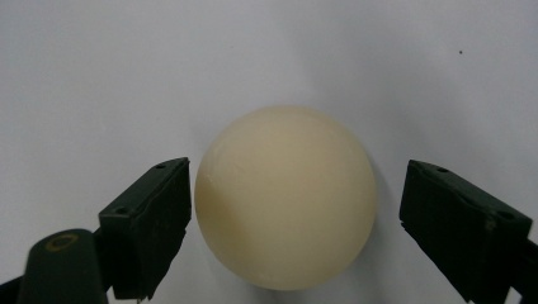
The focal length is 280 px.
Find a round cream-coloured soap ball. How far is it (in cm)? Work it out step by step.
Pixel: (284, 193)
Endpoints: (256, 110), (314, 283)
Apparent size = sqrt((314 - 256)**2 + (283 - 110)**2) = 182 px
True size ~ 6.6 cm
Depth = focal length * true size / apparent size = 280 * 6.6 / 182 = 10.2 cm
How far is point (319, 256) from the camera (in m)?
0.095
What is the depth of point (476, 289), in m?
0.066
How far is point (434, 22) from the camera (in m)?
0.135
